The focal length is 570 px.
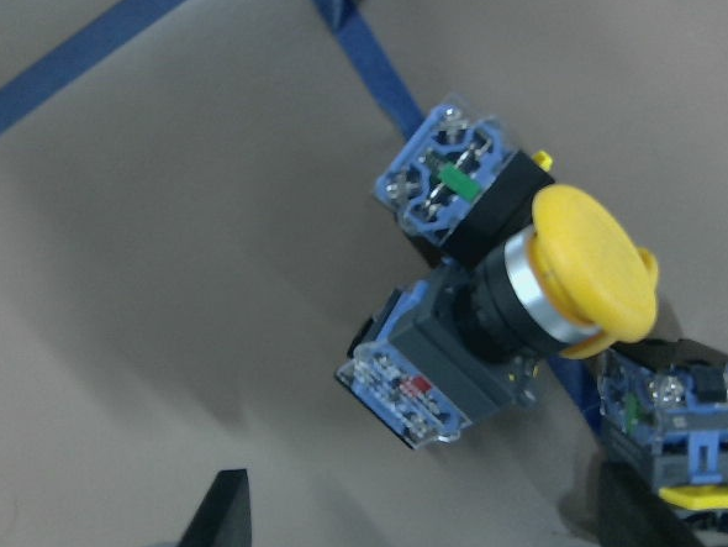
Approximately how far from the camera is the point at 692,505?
6.04 inches

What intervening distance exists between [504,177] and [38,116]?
0.444ft

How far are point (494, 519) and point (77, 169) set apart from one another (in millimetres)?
175

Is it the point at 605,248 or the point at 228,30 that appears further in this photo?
the point at 228,30

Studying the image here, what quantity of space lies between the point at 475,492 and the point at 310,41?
0.155 m

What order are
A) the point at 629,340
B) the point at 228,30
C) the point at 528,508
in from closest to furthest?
the point at 629,340, the point at 228,30, the point at 528,508

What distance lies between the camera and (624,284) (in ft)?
0.396

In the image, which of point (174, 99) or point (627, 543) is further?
point (174, 99)

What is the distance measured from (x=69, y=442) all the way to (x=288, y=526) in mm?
75

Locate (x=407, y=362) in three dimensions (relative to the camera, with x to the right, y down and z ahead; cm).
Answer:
(1.1, 2.3, 14.7)

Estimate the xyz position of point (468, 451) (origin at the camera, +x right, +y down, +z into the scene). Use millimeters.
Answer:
(35, 60, 191)

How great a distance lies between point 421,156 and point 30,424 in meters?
0.148

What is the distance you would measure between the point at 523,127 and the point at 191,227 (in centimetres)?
10.7

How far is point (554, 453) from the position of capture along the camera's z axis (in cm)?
19.3

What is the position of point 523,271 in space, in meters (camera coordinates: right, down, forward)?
(0.035, -0.001, 0.124)

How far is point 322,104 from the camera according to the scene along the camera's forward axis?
0.173 m

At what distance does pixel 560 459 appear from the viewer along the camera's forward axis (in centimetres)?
19.3

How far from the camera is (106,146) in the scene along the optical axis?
0.564 feet

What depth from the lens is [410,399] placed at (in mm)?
153

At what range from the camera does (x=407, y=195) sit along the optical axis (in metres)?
0.151

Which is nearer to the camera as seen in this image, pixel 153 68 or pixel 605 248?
pixel 605 248

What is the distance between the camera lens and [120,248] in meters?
0.176

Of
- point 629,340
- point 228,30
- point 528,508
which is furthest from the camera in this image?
point 528,508
